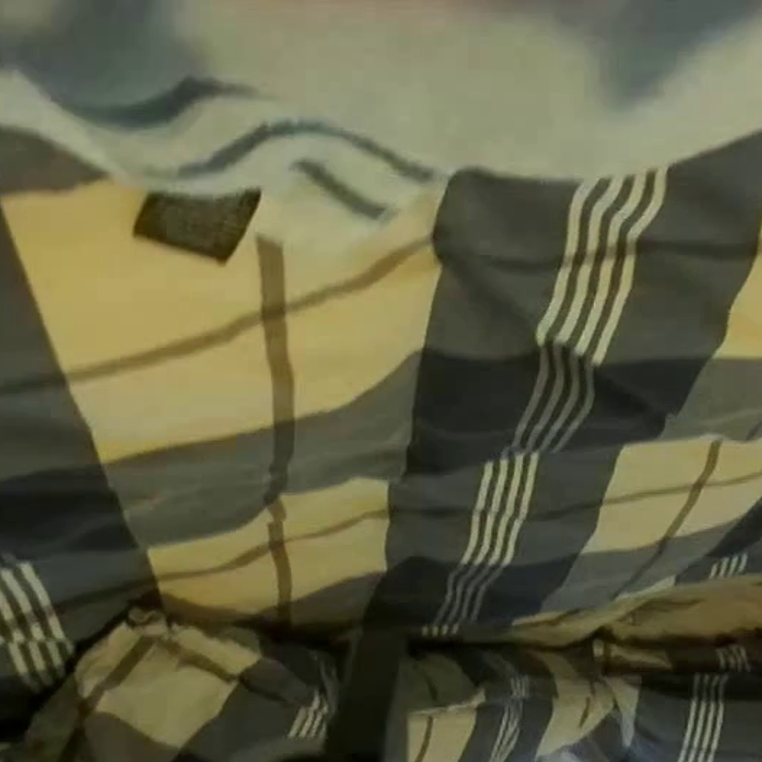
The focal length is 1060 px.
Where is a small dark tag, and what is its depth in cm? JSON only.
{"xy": [199, 226], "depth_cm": 31.9}
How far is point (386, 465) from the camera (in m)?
0.544
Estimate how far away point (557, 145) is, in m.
0.288
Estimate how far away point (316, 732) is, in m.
0.826
